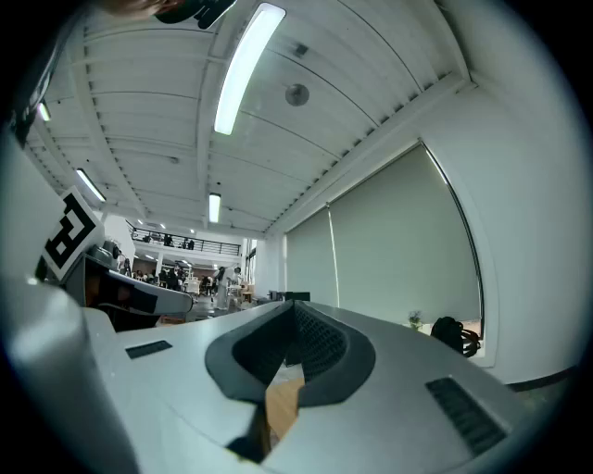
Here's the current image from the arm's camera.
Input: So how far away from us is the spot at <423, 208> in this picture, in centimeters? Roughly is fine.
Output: ~112cm
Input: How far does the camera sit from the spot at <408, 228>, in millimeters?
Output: ~1252mm
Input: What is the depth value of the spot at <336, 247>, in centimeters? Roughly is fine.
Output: ~213cm
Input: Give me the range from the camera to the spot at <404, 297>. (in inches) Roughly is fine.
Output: ~45in
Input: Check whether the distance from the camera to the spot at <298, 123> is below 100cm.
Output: nope
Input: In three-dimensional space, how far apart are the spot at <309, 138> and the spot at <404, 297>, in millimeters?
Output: ~2160mm
